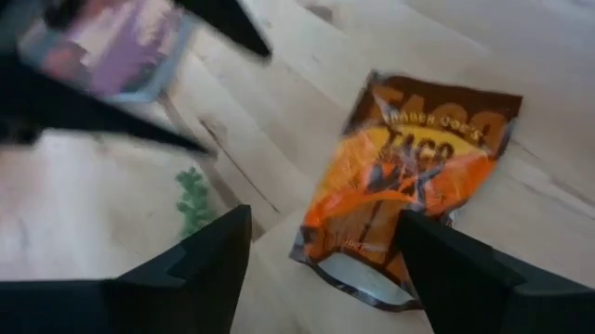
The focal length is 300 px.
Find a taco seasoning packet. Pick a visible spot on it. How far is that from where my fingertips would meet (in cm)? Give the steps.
Where the fingertips would meet: pixel (328, 220), depth ~ 10.9 cm
Taco seasoning packet: pixel (424, 139), depth ~ 14.6 cm
Forward = object depth - fingertip depth = 14.6 - 10.9 = 3.7 cm
Right of the fingertips ~ 5.1 cm
Down from the fingertips ~ -3.3 cm
Total distance = sqrt(forward**2 + right**2 + down**2) = sqrt(3.7**2 + 5.1**2 + (-3.3)**2) = 7.1 cm
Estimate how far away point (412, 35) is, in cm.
19.0
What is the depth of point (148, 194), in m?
0.185
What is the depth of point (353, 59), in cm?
19.3
